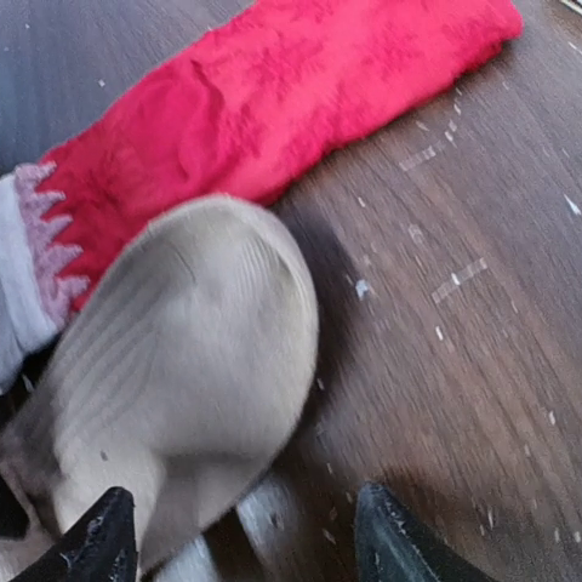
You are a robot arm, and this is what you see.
- In a pixel editor, which arrow, right or left, would you hold to drag a marker placed on the light tan-brown ribbed fabric sock at (170, 394) over to the red sock at (300, 78)?
A: right B: left
- A
- Which way in the image would the red sock at (300, 78) need to slide to cover the light tan-brown ribbed fabric sock at (170, 394), left or right?
A: right B: left
- B
- Suppose you tipped the photo onto its side so its top edge faced right. Which of the light tan-brown ribbed fabric sock at (170, 394) or the red sock at (300, 78) would sit nearer the left edge?
A: the red sock B: the light tan-brown ribbed fabric sock
- B
